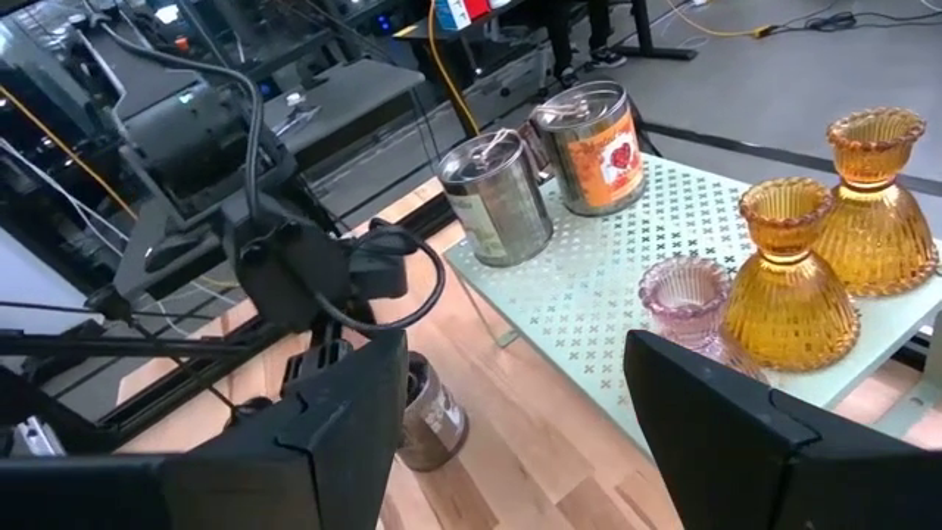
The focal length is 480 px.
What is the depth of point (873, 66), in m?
2.066
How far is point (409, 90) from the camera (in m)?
1.019
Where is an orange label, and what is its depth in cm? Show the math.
Pixel: (607, 155)
Edges: (575, 170), (639, 152)
Apparent size = sqrt((639 - 575)^2 + (170 - 152)^2) = 66 px
Physical size ≈ 5.7 cm
Depth = focal length * physical size / apparent size = 480 * 5.7 / 66 = 41.5 cm
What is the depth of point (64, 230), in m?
3.156
